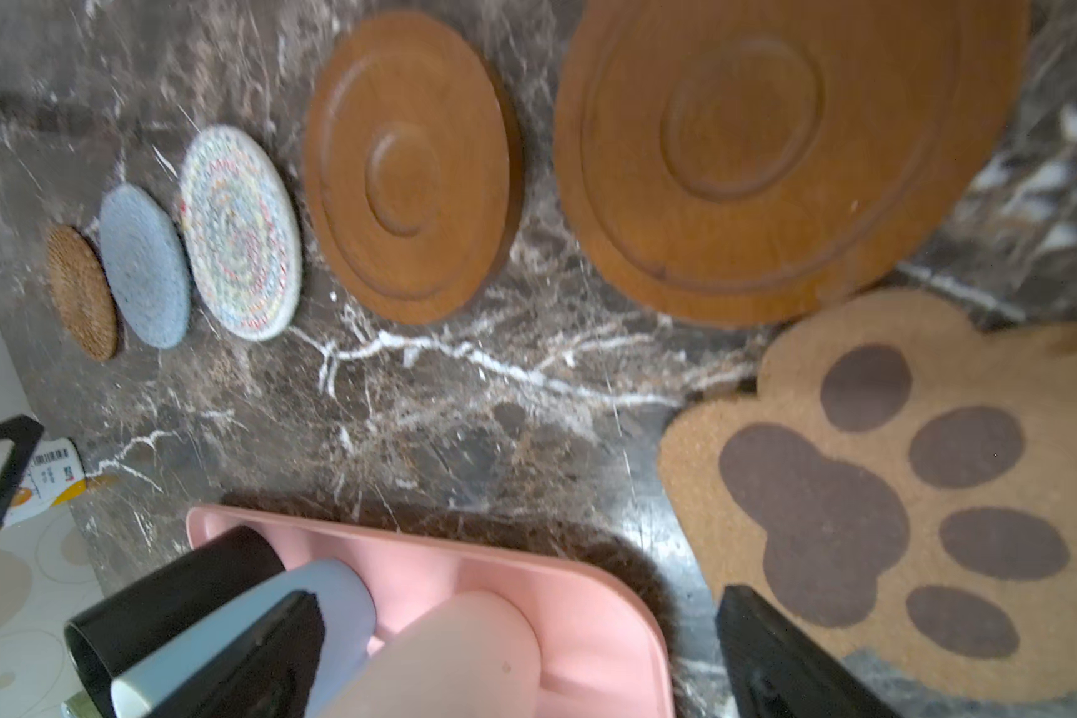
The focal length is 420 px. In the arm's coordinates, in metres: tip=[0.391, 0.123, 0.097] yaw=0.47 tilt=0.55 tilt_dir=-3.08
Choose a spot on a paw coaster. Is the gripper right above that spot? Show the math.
Paw coaster: at (902, 490)
Spot straight below the gripper: (620, 458)
Offset right in the picture ≈ 0.083 m
Offset up in the picture ≈ 0.011 m, after correcting for the viewing angle (in raw pixels, the point is below the landing spot)
Picture right, in the arm's axes = (cos(yaw), sin(yaw)) = (cos(0.47), sin(0.47)) = (0.892, 0.453)
Picture up, in the arm's axes = (-sin(yaw), cos(yaw)) = (-0.453, 0.892)
Move = offset right · picture right + offset up · picture up = 0.083 · (0.892, 0.453) + 0.011 · (-0.453, 0.892) = (0.069, 0.047) m
New position = tip + move = (0.391, 0.123) + (0.069, 0.047) = (0.460, 0.170) m
Distance to move = √(0.069² + 0.047²) = 0.083 m
Lined up (within 0.02 m)? 0.083 ≥ 0.02, so no
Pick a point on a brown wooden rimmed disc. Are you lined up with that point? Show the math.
Brown wooden rimmed disc: at (415, 189)
Spot straight below the gripper: (620, 458)
Offset right in the picture ≈ -0.087 m
Offset up in the picture ≈ 0.097 m
Picture right, in the arm's axes = (cos(yaw), sin(yaw)) = (cos(0.47), sin(0.47)) = (0.892, 0.453)
Picture up, in the arm's axes = (-sin(yaw), cos(yaw)) = (-0.453, 0.892)
Move = offset right · picture right + offset up · picture up = -0.087 · (0.892, 0.453) + 0.097 · (-0.453, 0.892) = (-0.122, 0.047) m
New position = tip + move = (0.391, 0.123) + (-0.122, 0.047) = (0.269, 0.170) m
Distance to move = √((-0.122)² + 0.047²) = 0.131 m
Lined up (within 0.02 m)? 0.131 ≥ 0.02, so no
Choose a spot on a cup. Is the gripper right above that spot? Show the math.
Cup: at (115, 633)
Spot straight below the gripper: (620, 458)
Offset right in the picture ≈ -0.253 m
Offset up in the picture ≈ -0.119 m
Picture right, in the arm's axes = (cos(yaw), sin(yaw)) = (cos(0.47), sin(0.47)) = (0.892, 0.453)
Picture up, in the arm's axes = (-sin(yaw), cos(yaw)) = (-0.453, 0.892)
Move = offset right · picture right + offset up · picture up = -0.253 · (0.892, 0.453) + (-0.119) · (-0.453, 0.892) = (-0.172, -0.221) m
New position = tip + move = (0.391, 0.123) + (-0.172, -0.221) = (0.219, -0.098) m
Distance to move = √((-0.172)² + (-0.221)²) = 0.280 m
Lined up (within 0.02 m)? 0.280 ≥ 0.02, so no
